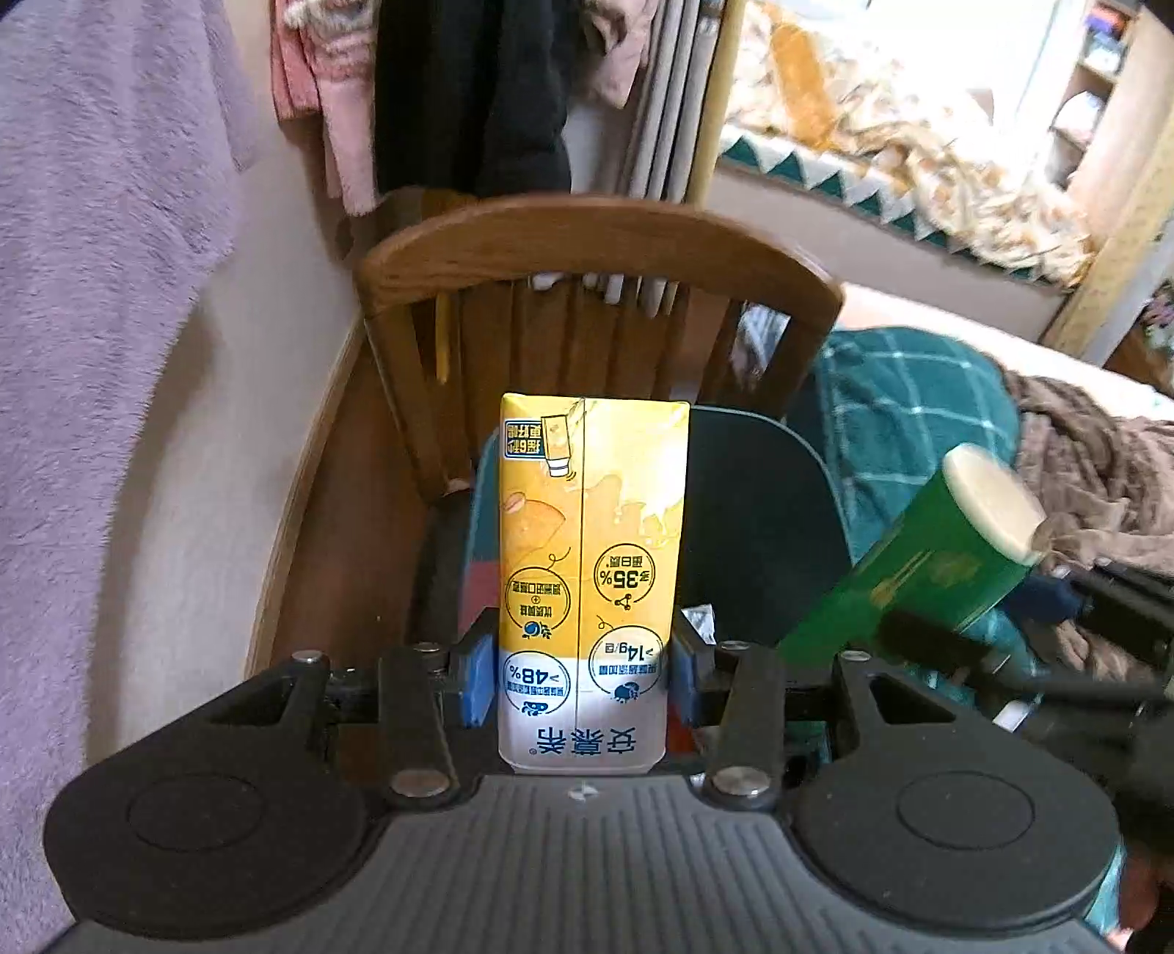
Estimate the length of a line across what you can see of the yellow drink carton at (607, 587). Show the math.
Physical size ~ 3.6 cm
Opposite edges: (500, 583), (674, 591)
Size in pixels = sqrt((674 - 500)**2 + (591 - 583)**2) = 174 px
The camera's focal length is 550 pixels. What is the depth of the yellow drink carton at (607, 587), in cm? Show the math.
Distance from the camera = focal length * physical size / size in pixels = 550 * 3.6 / 174 = 11.4 cm
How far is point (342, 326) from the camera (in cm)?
117.4
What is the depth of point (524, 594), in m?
0.110
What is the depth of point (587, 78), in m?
0.764
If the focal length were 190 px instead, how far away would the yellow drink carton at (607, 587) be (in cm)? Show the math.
Distance from the camera = focal length * physical size / size in pixels = 190 * 3.6 / 174 = 3.9 cm
